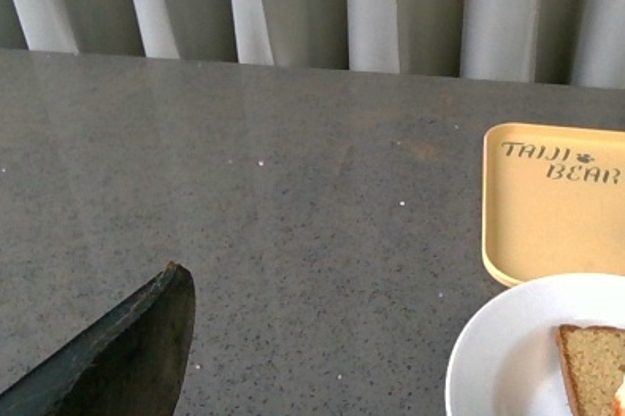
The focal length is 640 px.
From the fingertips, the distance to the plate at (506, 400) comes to 11.0 inches.
